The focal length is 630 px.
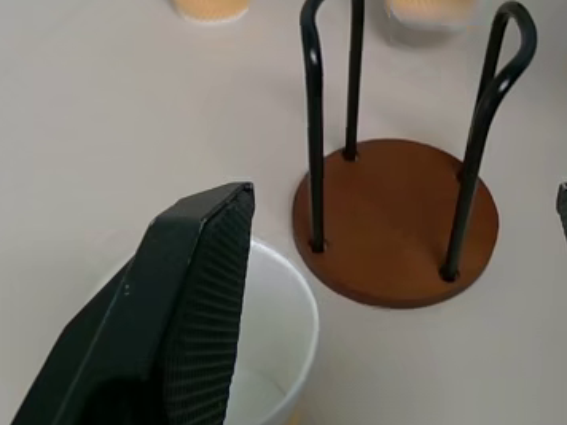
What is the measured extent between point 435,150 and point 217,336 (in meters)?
0.28

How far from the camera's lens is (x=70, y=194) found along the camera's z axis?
34.7cm

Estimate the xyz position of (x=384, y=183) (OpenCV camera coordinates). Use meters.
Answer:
(0.054, -0.015, 0.330)

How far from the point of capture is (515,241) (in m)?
0.31

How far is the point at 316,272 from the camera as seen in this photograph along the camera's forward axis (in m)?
0.30

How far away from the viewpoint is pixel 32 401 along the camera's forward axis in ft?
0.22

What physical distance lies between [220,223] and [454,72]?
34.1 cm

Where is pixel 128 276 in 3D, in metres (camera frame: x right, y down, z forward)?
(-0.018, 0.007, 0.075)

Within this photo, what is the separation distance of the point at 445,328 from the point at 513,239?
64 millimetres

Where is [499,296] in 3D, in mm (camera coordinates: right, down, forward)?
(102, 40, 294)

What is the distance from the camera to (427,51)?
16.04 inches

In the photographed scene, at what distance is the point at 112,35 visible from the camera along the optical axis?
435mm

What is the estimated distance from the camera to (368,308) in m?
0.29

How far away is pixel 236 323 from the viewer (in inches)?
3.70

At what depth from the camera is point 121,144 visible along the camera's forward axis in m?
0.37
